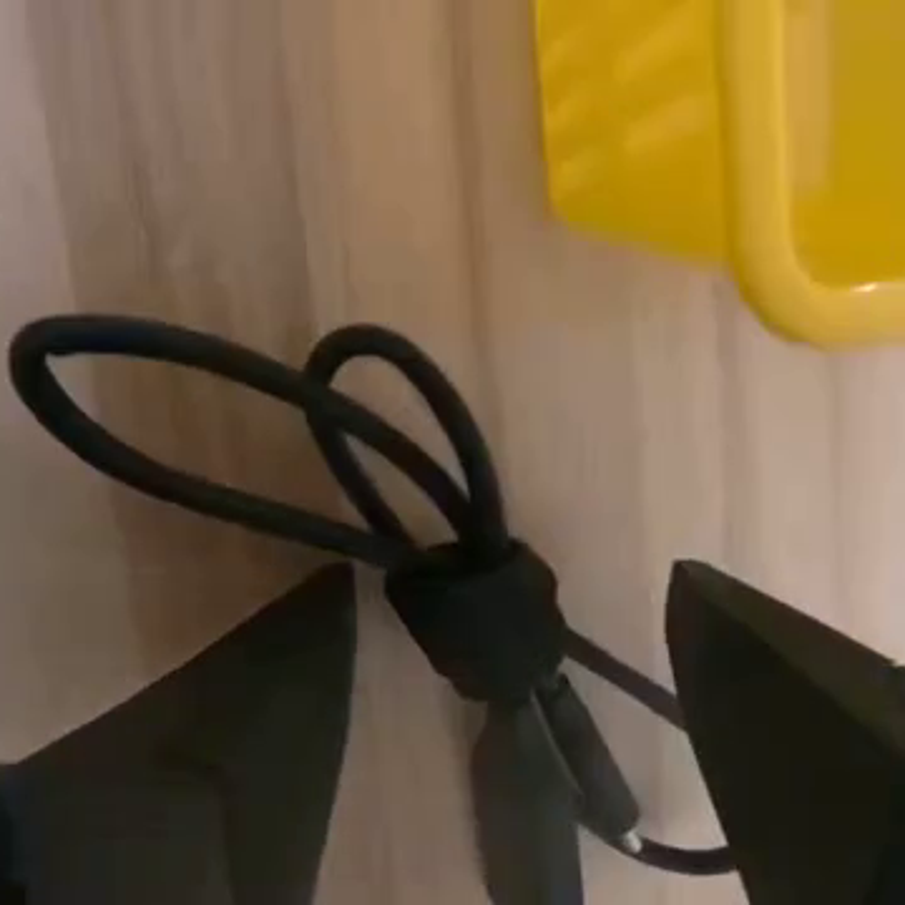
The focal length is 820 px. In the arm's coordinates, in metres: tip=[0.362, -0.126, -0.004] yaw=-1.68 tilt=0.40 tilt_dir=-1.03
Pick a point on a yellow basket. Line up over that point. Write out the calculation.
Yellow basket: at (850, 174)
Spot straight below the gripper: (519, 595)
Error right in the image ≈ 0.057 m
Error up in the image ≈ 0.060 m
Image right, in the arm's axes = (cos(yaw), sin(yaw)) = (cos(-1.68), sin(-1.68)) = (-0.109, -0.994)
Image up, in the arm's axes = (-sin(yaw), cos(yaw)) = (0.994, -0.109)
Move = error right × image right + error up × image up = 0.057 × (-0.109, -0.994) + 0.060 × (0.994, -0.109) = (0.053, -0.063) m
New position = tip + move = (0.362, -0.126) + (0.053, -0.063) = (0.415, -0.189) m
Distance to move = √(0.053² + (-0.063)²) = 0.082 m
Lined up before moving (within 0.02 m)? 0.082 ≥ 0.02, so no
